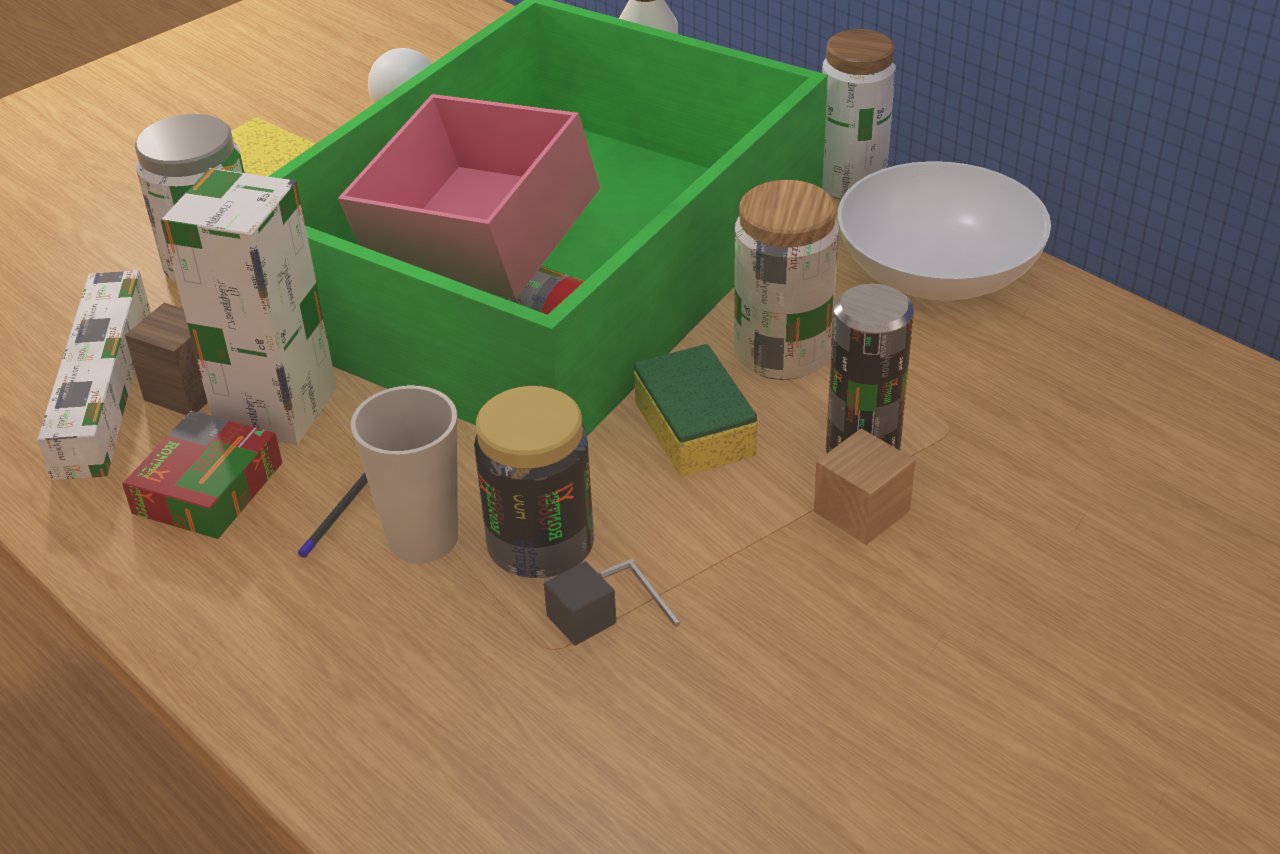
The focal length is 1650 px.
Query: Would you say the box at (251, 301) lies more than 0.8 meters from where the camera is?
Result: Yep.
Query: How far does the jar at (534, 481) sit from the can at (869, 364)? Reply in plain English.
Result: Looks like 0.240 meters.
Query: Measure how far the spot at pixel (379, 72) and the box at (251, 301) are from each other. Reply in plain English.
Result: About 0.463 meters, straight-line.
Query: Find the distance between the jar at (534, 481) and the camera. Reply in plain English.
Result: Somewhere near 1.034 meters.
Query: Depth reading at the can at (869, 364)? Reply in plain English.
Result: Roughly 1.097 meters from the viewpoint.
